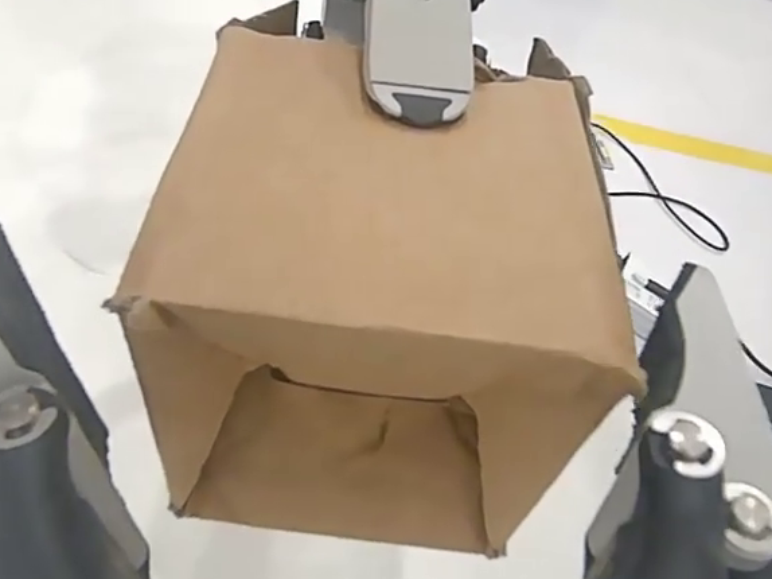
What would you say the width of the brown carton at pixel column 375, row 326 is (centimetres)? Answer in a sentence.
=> That'd be about 7.8 centimeters.
